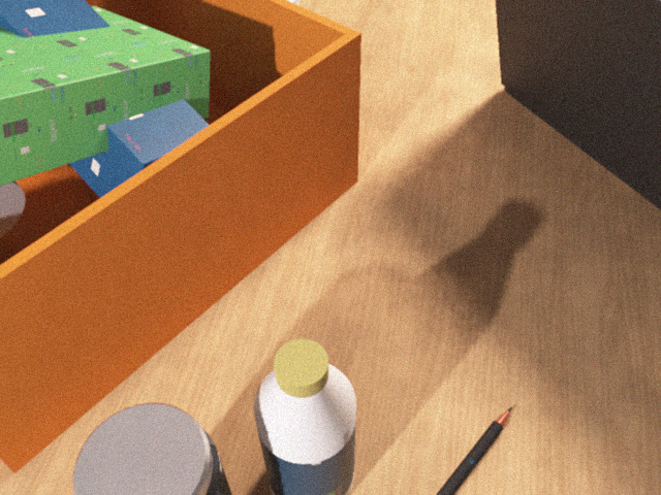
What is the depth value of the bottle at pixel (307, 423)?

~37.6 cm

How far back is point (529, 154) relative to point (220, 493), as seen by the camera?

~34.4 cm

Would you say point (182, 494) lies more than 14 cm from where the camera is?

yes

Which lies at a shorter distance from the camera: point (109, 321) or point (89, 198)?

point (109, 321)

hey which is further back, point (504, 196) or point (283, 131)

point (504, 196)

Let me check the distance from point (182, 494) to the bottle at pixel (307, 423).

~7.7 cm

